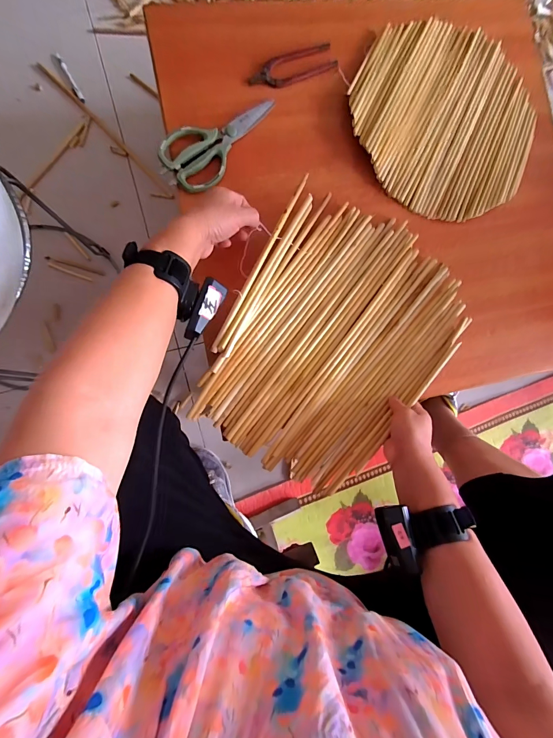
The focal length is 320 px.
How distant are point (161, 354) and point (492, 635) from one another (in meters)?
0.404

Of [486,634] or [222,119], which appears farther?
[222,119]

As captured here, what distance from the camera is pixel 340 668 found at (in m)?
0.246

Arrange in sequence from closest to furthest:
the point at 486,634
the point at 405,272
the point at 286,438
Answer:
1. the point at 486,634
2. the point at 286,438
3. the point at 405,272

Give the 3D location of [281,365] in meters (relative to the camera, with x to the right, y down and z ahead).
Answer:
(0.008, -0.005, 0.501)

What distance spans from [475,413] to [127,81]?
1.170 m

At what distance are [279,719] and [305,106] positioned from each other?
28.26 inches

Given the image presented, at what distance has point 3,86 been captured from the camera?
0.706 metres

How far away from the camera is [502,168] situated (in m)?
0.561

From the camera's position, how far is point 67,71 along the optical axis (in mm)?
739

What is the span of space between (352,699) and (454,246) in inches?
24.52

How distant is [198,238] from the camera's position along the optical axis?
0.364 meters

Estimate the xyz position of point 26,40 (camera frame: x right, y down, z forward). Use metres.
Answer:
(-0.566, -0.744, 0.732)

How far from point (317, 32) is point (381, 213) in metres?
0.333

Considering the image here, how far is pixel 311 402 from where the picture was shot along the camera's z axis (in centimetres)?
49.8

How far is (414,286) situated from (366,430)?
0.251m

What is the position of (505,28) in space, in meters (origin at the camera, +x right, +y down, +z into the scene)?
(0.416, -0.619, 0.586)

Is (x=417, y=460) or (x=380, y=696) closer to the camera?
(x=380, y=696)

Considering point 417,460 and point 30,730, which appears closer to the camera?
point 30,730

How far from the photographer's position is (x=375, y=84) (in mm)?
541

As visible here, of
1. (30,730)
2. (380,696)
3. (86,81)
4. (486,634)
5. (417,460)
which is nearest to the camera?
(30,730)

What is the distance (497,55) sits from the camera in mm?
582

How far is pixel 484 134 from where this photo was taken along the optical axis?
56.9cm
